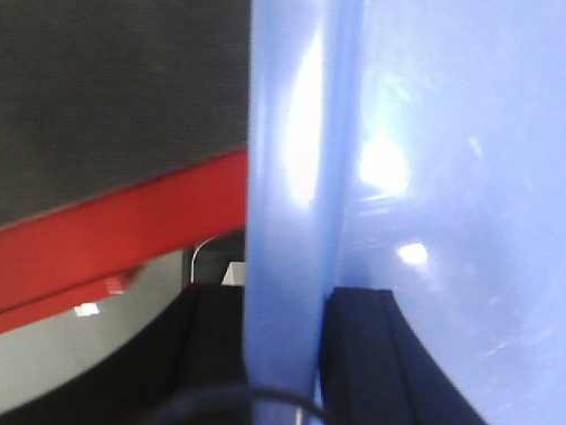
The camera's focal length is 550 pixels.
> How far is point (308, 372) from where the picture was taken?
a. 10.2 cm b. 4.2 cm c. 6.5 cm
a
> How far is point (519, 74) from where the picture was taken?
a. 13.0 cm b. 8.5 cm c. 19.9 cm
a
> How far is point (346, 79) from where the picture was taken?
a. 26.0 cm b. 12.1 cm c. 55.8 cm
b
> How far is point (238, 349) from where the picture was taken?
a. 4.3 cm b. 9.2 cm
b
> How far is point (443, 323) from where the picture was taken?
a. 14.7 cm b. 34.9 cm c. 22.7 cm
a
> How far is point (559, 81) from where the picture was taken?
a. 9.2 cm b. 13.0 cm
b
